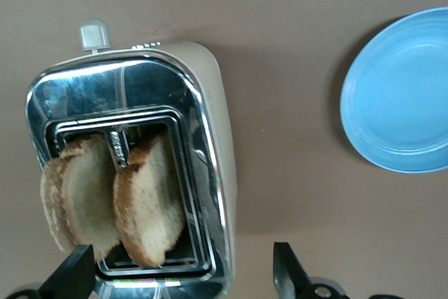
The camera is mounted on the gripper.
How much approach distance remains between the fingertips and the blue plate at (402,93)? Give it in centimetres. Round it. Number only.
22
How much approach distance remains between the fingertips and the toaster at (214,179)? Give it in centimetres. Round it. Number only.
9
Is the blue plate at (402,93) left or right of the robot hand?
right
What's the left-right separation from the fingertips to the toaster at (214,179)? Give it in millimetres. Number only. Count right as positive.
18
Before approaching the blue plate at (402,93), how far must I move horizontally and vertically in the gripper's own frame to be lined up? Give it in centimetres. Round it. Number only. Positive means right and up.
25, 10
